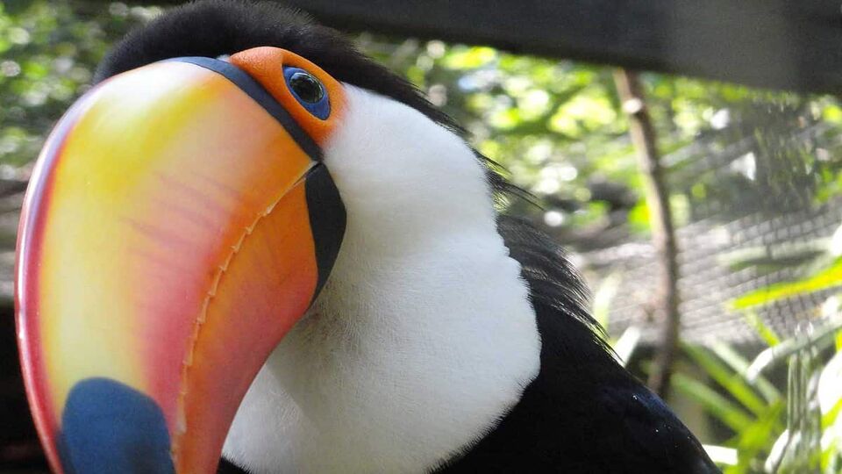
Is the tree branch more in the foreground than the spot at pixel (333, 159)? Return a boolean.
false
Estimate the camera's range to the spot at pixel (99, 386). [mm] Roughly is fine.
approximately 673 millimeters
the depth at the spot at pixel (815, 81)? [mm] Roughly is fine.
approximately 1027 millimeters
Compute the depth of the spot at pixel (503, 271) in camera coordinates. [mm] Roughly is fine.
approximately 899 millimeters
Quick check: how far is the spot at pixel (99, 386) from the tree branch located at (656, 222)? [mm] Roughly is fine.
approximately 986 millimeters
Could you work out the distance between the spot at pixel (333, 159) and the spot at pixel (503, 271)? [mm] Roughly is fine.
approximately 139 millimeters
